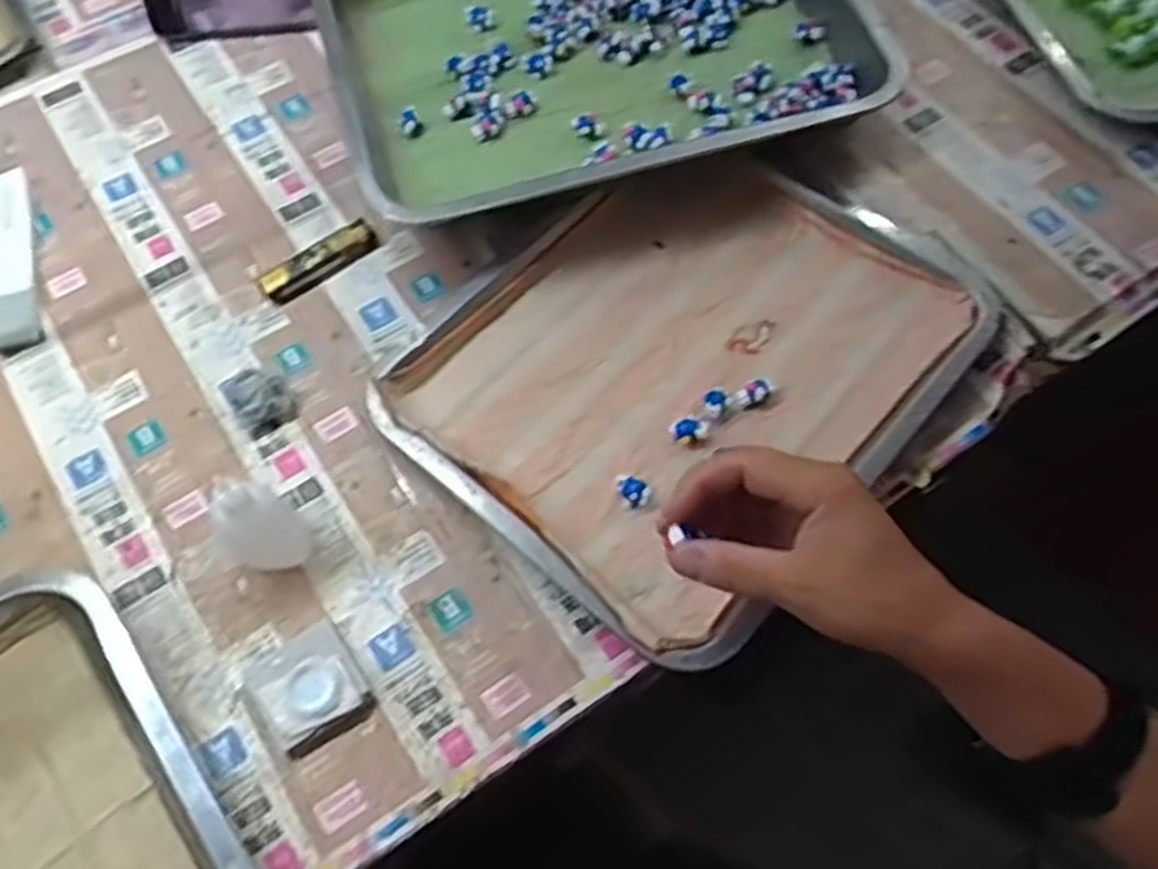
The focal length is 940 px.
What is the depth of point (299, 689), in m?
0.47
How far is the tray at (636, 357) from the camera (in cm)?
55.8
